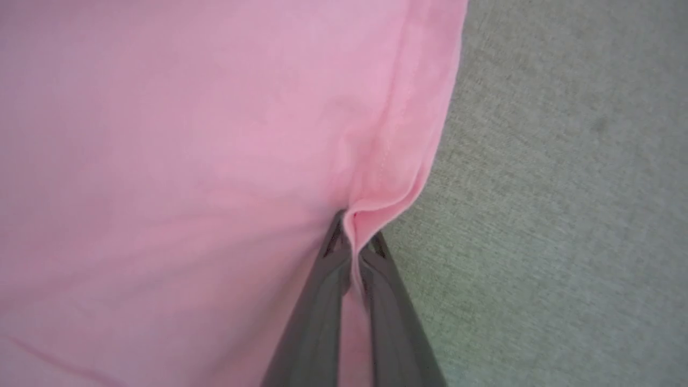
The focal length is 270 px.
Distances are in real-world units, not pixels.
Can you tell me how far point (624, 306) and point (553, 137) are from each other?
2.91 inches

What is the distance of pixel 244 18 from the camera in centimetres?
9.2

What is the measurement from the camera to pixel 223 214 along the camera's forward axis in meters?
0.092

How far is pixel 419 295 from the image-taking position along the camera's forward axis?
96mm

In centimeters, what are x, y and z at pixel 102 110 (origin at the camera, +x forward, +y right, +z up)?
(8.9, -8.5, 2.8)

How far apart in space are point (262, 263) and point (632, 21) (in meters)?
0.186

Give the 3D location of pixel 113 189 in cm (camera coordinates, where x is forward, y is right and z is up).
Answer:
(9.0, -8.1, 0.1)

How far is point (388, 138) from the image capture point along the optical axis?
0.093 metres

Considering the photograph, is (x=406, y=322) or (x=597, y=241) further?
(x=597, y=241)

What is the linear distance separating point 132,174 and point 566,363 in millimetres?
175

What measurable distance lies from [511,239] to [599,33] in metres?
0.096

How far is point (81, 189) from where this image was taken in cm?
8.9

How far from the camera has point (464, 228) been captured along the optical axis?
97 mm

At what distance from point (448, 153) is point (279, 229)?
66 millimetres

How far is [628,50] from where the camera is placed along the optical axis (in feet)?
0.352

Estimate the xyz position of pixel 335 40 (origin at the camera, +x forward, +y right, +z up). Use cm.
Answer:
(9.3, -0.3, 5.3)

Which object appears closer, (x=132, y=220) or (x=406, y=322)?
(x=406, y=322)

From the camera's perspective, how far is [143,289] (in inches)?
3.58

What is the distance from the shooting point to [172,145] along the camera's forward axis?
91 mm

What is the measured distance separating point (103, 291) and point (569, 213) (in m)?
0.174

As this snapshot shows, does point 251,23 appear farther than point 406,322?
Yes
